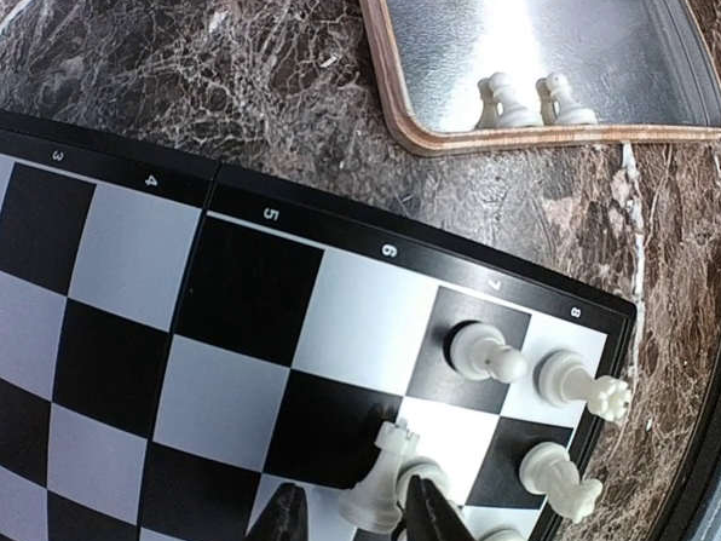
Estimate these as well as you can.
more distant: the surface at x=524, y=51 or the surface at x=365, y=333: the surface at x=524, y=51
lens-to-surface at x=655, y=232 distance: 14.3 cm
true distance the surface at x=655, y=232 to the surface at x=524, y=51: 9.1 cm
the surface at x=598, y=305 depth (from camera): 11.9 cm
